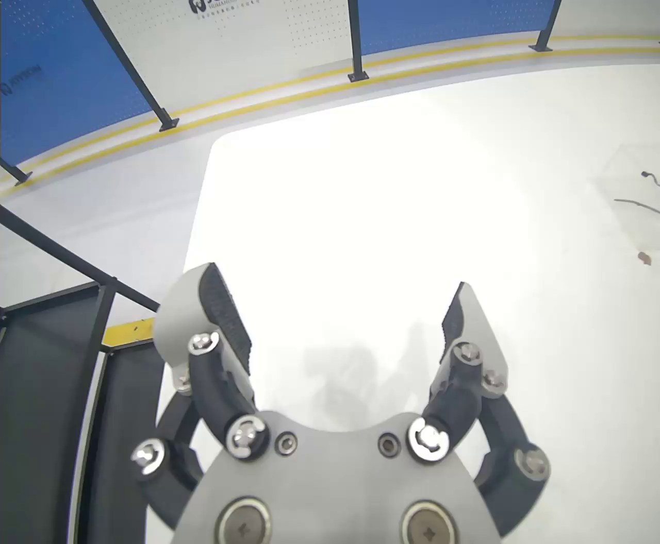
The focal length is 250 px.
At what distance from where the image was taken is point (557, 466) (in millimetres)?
124

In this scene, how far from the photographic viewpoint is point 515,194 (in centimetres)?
23.7

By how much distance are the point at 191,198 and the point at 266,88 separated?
3.145 ft

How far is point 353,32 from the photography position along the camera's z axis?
1445mm

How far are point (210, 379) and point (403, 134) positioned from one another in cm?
33.3

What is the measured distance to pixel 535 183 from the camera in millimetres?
243

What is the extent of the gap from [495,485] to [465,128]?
357mm

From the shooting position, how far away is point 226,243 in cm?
22.9

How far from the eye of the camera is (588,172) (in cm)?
24.3

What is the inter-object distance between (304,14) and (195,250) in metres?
1.723

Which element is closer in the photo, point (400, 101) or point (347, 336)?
point (347, 336)

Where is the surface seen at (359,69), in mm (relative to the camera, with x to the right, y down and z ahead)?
(160, -1381, 1623)

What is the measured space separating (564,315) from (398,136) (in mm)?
257

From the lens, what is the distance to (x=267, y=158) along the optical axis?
29.8cm

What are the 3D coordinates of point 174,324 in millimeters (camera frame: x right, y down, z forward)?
(-58, 19, 86)

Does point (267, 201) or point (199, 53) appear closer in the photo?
point (267, 201)

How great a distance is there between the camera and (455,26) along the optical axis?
1.506m

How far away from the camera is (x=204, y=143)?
4.978 ft

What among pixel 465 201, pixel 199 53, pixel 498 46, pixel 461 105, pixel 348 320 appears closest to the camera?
pixel 348 320

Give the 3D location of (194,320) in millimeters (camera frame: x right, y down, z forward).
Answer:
(-51, 18, 88)

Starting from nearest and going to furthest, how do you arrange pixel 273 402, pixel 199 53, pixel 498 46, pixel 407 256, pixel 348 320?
pixel 273 402 → pixel 348 320 → pixel 407 256 → pixel 199 53 → pixel 498 46

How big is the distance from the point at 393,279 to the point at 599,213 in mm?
214

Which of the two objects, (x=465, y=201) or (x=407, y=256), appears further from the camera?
(x=465, y=201)
